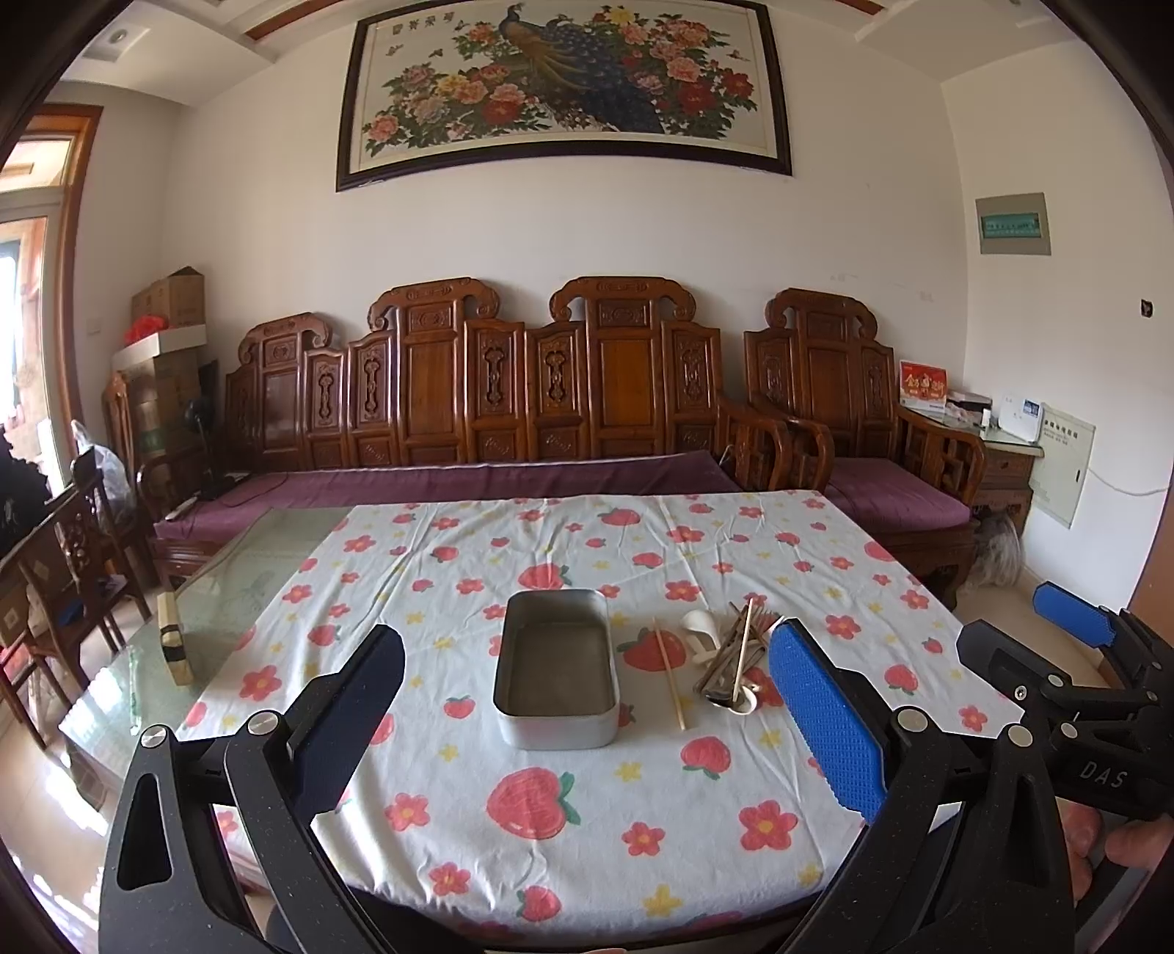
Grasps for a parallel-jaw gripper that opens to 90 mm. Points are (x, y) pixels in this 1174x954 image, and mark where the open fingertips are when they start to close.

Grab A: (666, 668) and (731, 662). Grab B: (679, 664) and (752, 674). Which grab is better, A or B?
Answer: B

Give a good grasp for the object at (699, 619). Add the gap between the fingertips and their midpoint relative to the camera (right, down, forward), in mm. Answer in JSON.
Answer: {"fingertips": [[683, 667], [752, 664]], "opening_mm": 86, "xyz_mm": [157, 198, 494]}

